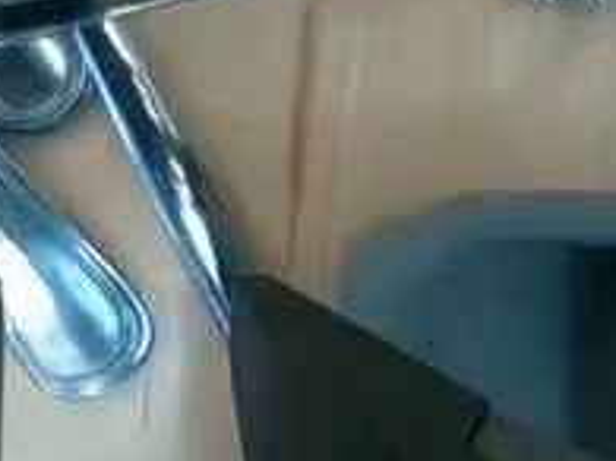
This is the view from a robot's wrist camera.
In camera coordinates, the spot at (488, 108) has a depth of 176 mm.
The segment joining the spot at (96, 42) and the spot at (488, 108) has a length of 65 mm.
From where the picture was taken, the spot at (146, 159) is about 159 mm away.
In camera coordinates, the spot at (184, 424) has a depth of 173 mm.
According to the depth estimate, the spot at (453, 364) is 178 mm from the camera.
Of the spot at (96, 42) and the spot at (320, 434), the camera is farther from the spot at (96, 42).
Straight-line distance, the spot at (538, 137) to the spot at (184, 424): 74 mm.
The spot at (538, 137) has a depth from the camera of 180 mm.
